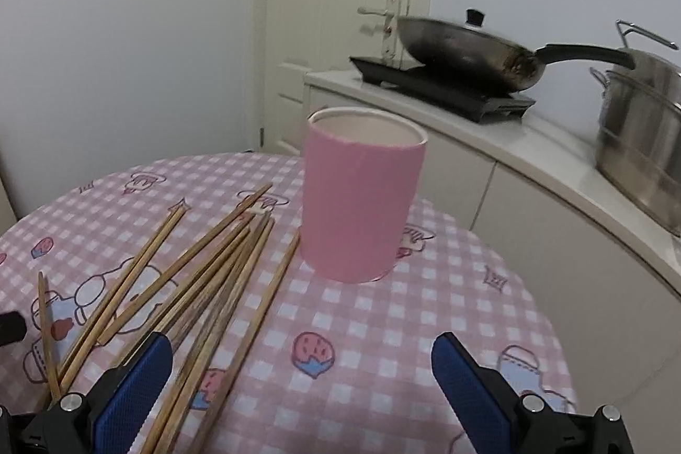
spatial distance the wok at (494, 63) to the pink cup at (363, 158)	430 mm
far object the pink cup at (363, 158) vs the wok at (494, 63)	The wok
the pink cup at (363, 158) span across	75 mm
